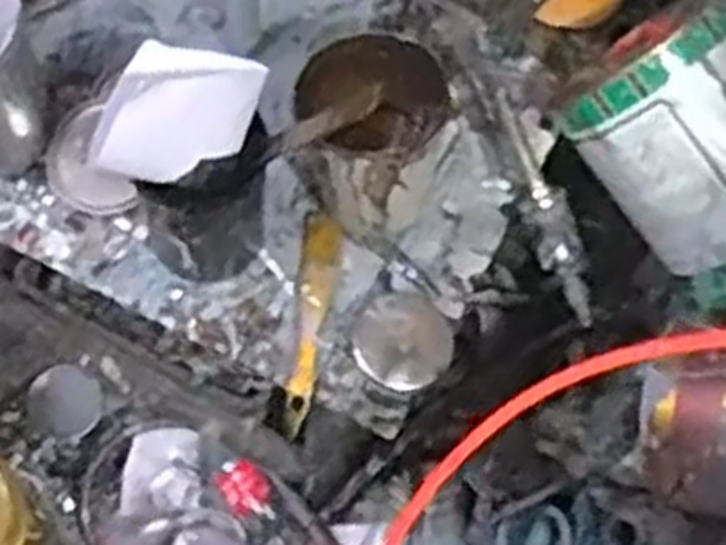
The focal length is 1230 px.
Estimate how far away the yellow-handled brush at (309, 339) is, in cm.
96.0
